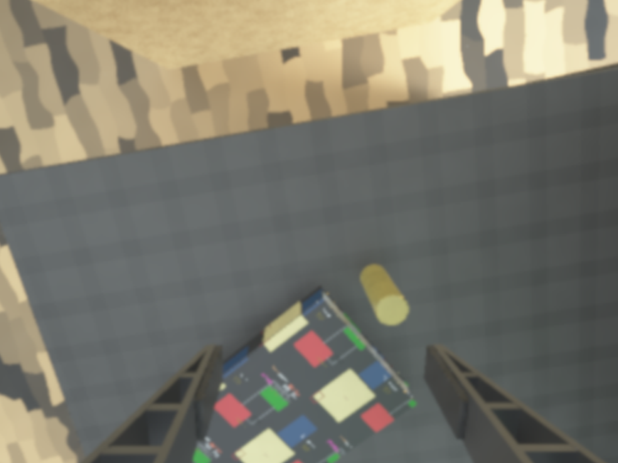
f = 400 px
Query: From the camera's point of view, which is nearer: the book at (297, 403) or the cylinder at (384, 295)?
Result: The cylinder
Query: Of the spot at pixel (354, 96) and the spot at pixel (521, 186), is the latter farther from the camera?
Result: No
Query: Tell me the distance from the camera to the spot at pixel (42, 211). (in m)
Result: 0.390 m
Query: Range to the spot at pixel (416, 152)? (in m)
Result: 0.392 m
